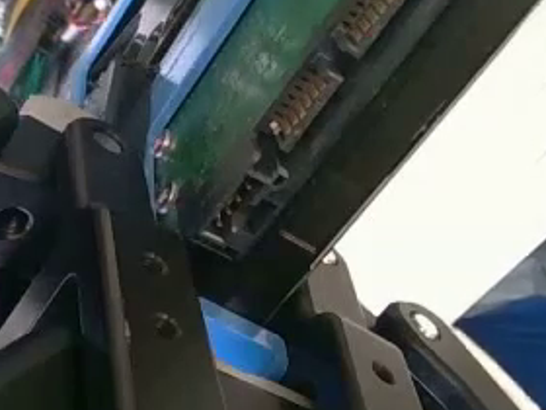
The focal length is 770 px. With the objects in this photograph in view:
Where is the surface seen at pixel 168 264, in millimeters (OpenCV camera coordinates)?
(-12, 7, 90)

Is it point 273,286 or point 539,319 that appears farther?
point 539,319

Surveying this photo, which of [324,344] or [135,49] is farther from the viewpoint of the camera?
[135,49]

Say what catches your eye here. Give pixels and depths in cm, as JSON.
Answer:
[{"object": "disk", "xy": [351, 26], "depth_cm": 10.0}]

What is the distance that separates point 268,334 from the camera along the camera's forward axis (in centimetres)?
11.2

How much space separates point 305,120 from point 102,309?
0.040m

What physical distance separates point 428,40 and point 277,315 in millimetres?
44

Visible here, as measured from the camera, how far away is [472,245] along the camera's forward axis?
0.596m

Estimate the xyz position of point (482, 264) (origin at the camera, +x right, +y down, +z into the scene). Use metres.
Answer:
(0.155, 0.044, 0.609)

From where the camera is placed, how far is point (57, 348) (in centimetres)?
7.8

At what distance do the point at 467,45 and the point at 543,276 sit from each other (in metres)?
0.886

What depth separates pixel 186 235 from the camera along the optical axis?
11.1 centimetres

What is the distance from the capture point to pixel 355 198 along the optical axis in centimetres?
10.7

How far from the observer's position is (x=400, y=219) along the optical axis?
22.48 inches

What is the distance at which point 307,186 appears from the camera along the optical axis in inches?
4.20

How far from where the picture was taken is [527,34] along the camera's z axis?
1.658ft

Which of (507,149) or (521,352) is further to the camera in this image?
(521,352)

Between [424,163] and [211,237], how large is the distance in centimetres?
45.3
